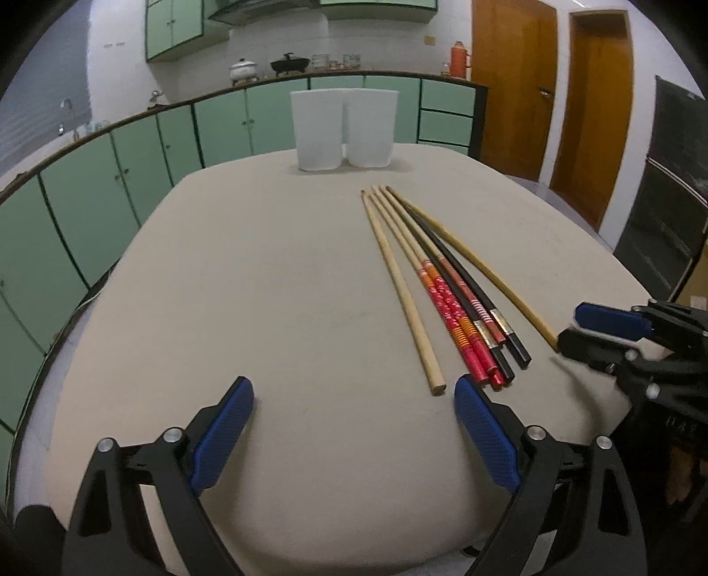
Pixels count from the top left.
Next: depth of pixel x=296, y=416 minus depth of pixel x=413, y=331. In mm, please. Around -35 mm
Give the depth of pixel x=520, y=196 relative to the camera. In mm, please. Around 320 mm
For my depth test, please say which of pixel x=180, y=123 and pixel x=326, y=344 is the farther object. Pixel x=180, y=123
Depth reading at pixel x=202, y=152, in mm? Around 1675 mm
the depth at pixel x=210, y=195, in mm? Around 313 mm
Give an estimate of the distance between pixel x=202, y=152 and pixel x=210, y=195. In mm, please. Around 1987 mm
